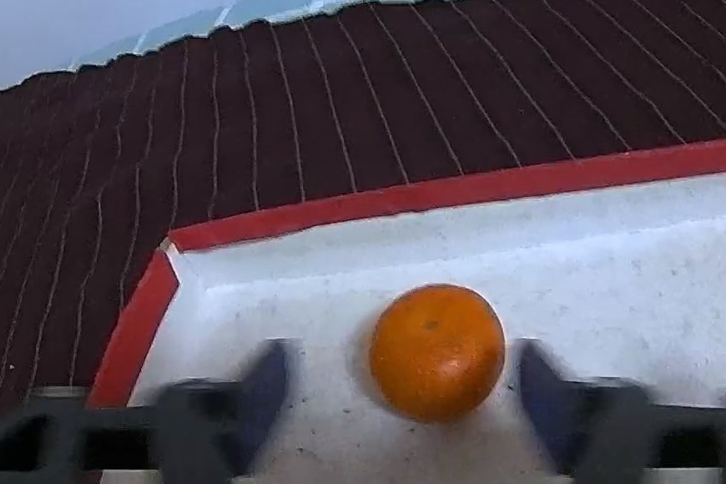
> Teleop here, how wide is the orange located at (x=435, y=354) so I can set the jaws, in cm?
4.1 centimetres
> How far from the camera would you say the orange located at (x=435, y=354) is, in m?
0.180 metres
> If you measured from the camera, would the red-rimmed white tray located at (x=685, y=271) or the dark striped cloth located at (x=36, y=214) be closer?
the red-rimmed white tray
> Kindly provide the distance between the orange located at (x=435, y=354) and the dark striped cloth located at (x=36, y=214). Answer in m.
0.304 metres
